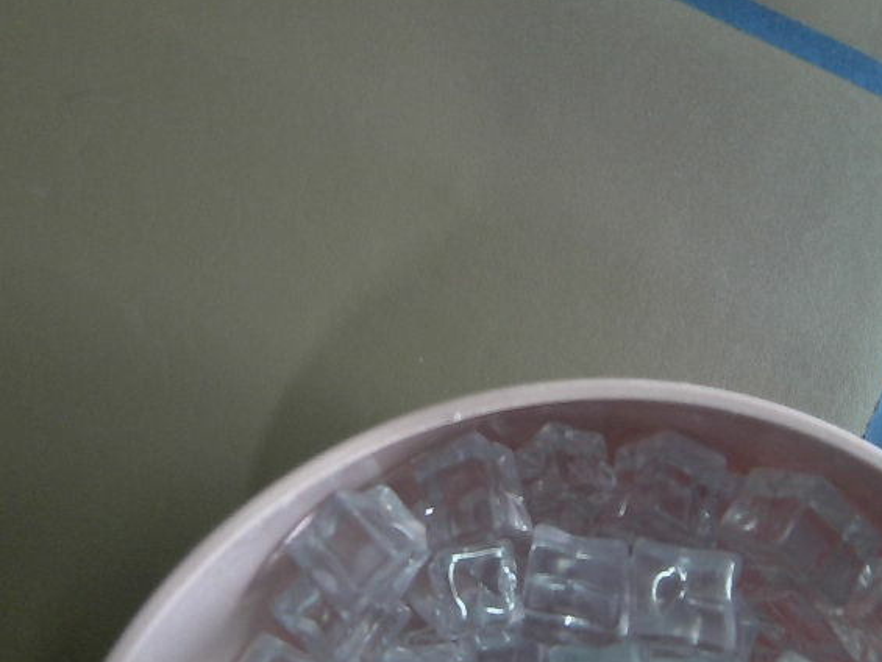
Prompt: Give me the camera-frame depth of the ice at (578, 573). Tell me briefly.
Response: About 17.4 cm from the camera.

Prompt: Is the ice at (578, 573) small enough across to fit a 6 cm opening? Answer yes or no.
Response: yes

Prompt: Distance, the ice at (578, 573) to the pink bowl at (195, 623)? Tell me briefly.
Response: roughly 8.5 cm

